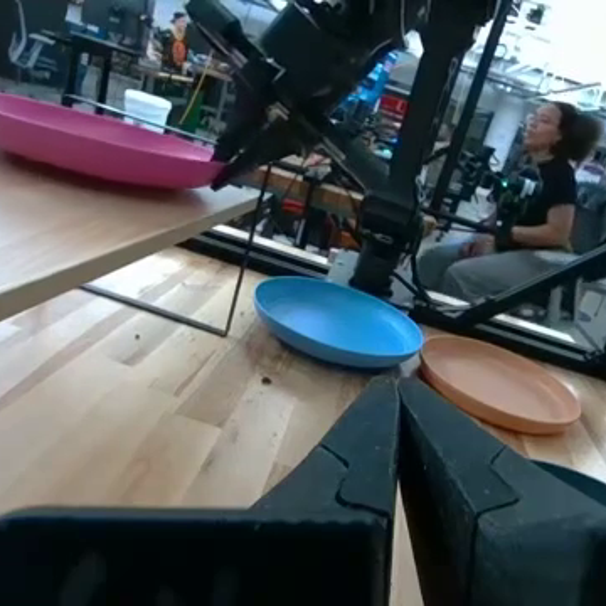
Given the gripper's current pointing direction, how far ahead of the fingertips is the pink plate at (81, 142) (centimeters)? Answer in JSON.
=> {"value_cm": 23.6}
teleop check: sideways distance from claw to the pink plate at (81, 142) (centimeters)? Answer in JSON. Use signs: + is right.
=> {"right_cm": -17.0}
